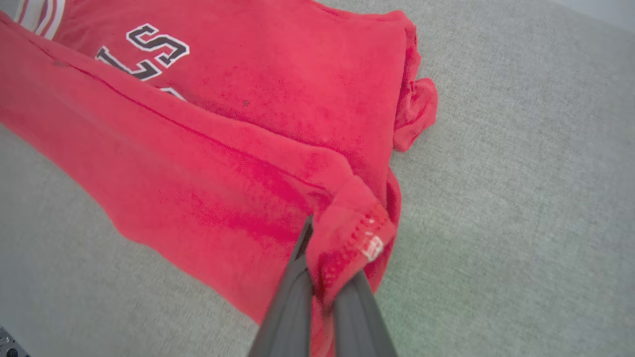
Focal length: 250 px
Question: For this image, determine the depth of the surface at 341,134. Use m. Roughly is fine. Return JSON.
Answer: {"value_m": 0.15}

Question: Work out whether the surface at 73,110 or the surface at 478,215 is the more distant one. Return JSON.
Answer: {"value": "surface at 73,110"}

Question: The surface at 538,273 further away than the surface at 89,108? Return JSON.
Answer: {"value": false}

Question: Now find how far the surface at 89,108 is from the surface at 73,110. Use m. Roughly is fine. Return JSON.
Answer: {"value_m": 0.03}

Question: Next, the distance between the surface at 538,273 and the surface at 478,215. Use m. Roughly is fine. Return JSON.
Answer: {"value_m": 0.05}

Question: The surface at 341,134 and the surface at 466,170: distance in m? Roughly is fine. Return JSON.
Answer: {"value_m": 0.09}

